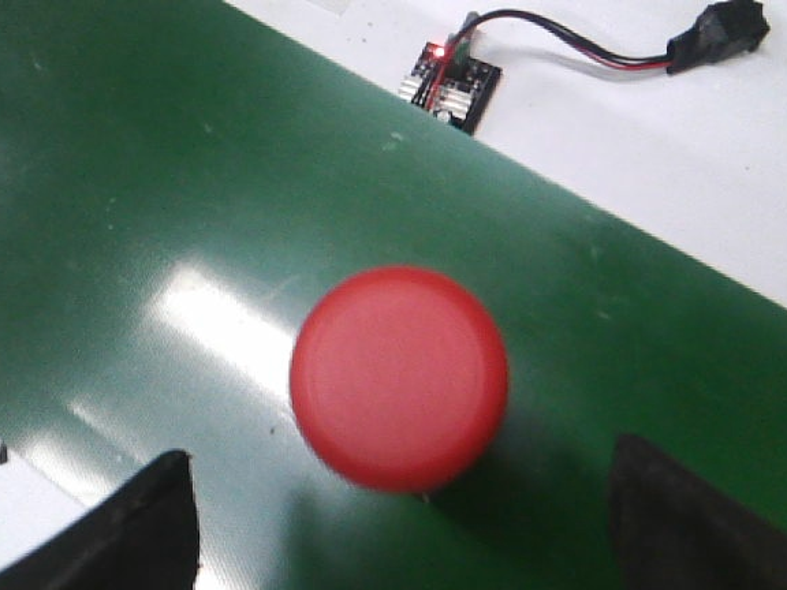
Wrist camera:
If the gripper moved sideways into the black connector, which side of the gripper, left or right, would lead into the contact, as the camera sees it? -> right
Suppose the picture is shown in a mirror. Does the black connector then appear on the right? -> no
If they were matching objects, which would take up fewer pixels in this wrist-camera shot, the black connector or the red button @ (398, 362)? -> the black connector
